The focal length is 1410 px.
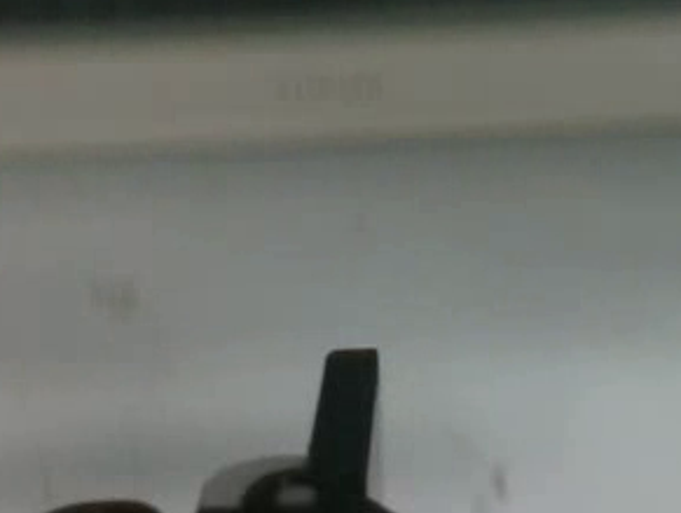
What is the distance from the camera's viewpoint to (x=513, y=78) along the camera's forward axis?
54.2 cm

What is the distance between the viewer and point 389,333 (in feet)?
1.793

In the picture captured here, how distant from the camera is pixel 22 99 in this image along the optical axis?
536 millimetres

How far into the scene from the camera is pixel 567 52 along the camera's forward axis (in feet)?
1.744

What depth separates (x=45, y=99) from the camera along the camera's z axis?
537 mm

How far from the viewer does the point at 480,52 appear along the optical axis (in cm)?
52.9
